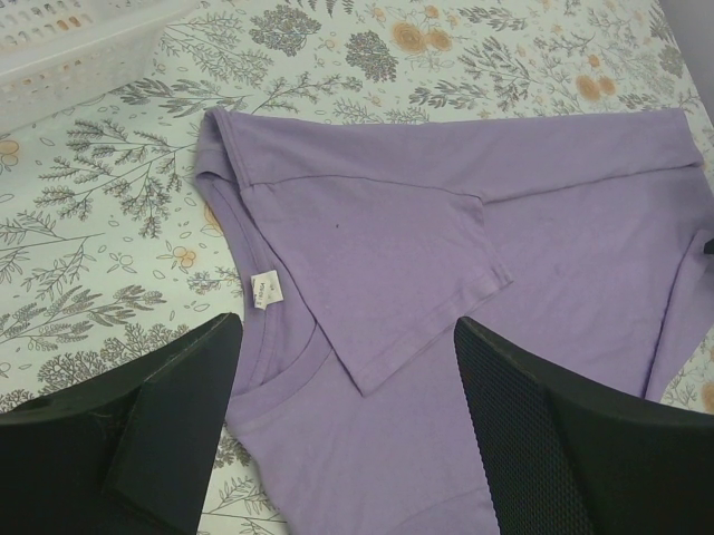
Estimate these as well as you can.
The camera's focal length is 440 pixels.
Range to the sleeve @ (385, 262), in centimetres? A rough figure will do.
About 38 cm
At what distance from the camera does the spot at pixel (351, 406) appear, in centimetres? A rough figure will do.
About 34 cm
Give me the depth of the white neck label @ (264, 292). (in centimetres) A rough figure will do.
About 33 cm
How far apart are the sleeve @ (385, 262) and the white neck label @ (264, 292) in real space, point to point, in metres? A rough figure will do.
About 0.11 m
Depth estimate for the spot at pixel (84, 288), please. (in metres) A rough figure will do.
About 0.30 m
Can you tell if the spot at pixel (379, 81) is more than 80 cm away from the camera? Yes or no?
No
